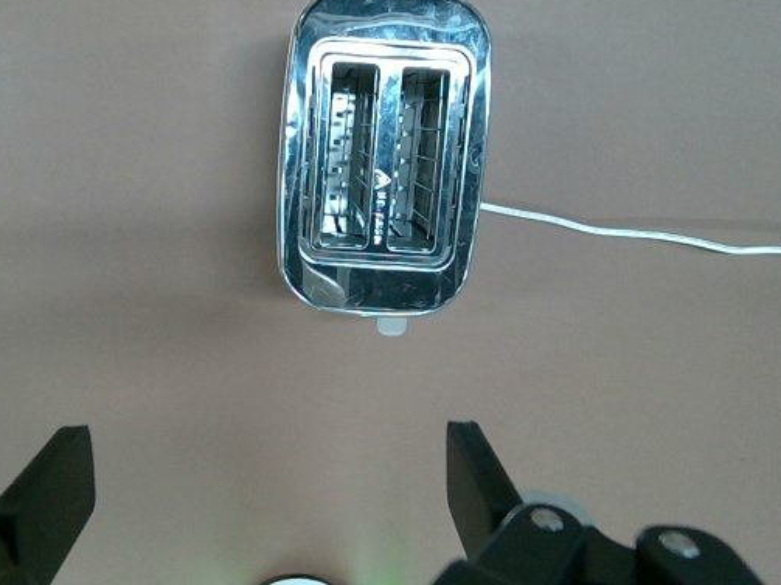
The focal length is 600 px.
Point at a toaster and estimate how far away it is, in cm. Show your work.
Position in the image: (387, 73)
Endpoints: (280, 151), (483, 166)
Span in the image = √((483 - 280)² + (166 - 151)²) = 204 px
Physical span ≈ 15.5 cm
Depth = focal length × physical span / span in the image = 600 × 15.5 / 204 = 45.6 cm
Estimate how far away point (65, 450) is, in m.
0.137
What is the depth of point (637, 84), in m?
0.620
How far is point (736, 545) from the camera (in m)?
0.696
